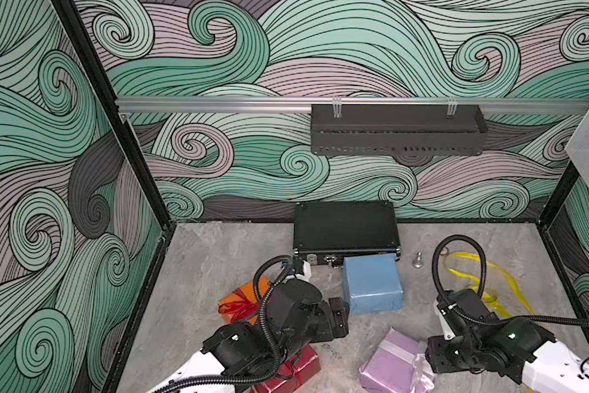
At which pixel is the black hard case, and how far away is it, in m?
(325, 231), 1.162 m
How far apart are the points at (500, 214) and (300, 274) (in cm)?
85.4
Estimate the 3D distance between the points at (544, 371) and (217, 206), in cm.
102.0
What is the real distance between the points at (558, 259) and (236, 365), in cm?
107.2
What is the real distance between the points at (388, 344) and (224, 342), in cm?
45.3
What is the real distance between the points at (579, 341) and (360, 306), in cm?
54.0
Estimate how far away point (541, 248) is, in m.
1.17
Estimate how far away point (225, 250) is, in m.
1.17
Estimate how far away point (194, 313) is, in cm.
102.5
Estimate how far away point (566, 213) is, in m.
1.18
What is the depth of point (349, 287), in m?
0.99
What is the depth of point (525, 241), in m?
1.19
